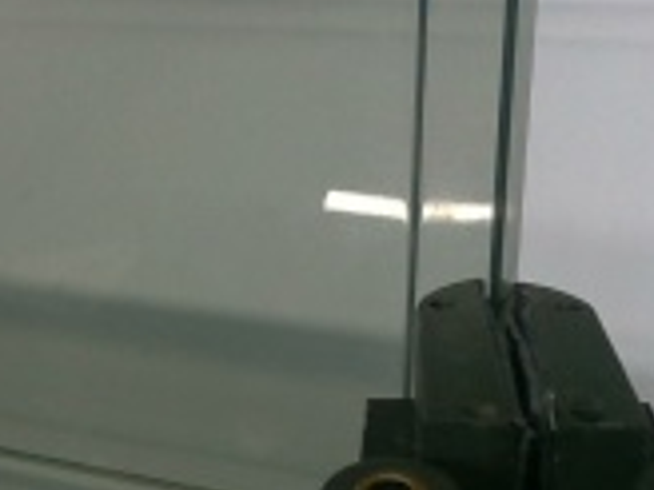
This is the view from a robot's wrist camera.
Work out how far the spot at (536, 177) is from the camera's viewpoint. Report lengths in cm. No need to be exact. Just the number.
19
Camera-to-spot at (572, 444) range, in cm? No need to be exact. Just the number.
7
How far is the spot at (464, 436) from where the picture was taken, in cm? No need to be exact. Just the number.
7
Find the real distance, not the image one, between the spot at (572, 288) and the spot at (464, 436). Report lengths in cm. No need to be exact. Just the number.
11
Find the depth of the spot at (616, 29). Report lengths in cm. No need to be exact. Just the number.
21
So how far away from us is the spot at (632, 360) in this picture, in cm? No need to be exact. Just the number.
16
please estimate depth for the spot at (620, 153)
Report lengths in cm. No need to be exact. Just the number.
19
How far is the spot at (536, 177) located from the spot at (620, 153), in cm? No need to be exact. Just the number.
2
